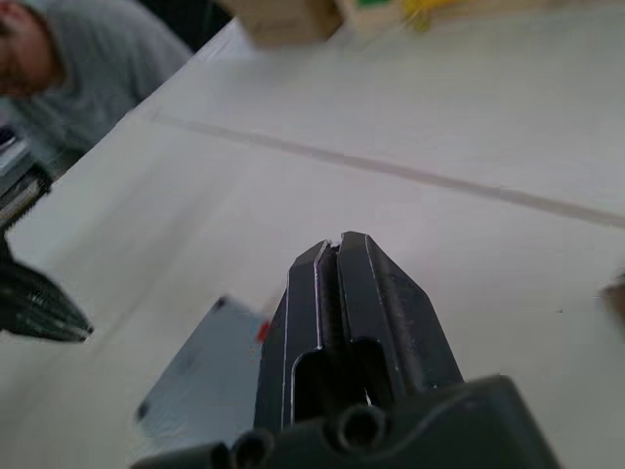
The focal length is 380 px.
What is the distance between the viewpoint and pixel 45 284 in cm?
18.4

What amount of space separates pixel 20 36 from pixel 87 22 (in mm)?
147

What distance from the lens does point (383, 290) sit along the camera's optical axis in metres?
0.07

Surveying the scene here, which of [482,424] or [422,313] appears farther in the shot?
[422,313]

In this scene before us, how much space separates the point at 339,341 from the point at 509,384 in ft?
0.09

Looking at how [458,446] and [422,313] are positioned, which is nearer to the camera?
[458,446]

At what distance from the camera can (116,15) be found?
88.2 centimetres

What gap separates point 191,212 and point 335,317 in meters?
0.27

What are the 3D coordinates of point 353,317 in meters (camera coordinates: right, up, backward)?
(0.006, -0.014, -0.063)

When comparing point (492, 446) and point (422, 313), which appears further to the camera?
point (422, 313)

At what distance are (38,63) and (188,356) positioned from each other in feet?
3.45

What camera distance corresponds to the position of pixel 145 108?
0.53m

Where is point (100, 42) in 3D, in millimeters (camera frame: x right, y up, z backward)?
(-522, 459, -901)

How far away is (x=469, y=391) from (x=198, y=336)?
0.467ft

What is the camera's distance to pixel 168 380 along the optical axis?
0.498 feet

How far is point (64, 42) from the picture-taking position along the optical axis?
35.03 inches

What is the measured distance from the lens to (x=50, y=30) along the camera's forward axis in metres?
0.87

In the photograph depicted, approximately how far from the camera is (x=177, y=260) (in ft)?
0.89

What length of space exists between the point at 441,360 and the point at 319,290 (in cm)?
2.5

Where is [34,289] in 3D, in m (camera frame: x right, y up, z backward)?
(-0.136, -0.028, -0.180)

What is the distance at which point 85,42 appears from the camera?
89.7cm
